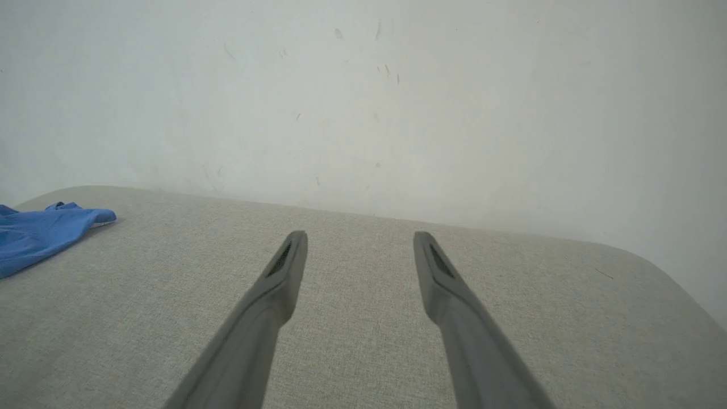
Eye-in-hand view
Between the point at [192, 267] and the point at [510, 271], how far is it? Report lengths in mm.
Straight line: 371 mm.

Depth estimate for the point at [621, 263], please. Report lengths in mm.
The point at [621, 263] sits about 369 mm away.

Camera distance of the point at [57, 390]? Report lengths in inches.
About 7.8 in from the camera.

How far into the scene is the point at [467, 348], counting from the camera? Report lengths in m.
It's 0.062 m away.

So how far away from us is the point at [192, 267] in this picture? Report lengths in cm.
Roughly 31.4 cm.

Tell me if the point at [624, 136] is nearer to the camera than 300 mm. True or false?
False

